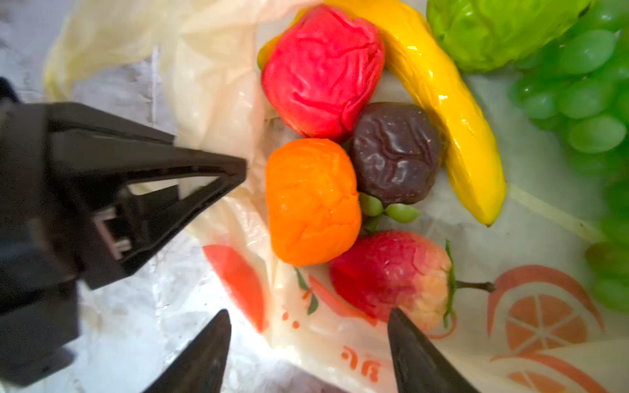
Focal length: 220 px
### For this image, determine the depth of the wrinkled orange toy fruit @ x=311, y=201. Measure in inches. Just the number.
3.9

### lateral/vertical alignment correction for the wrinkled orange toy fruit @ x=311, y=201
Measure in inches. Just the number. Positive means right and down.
0.0, -1.6

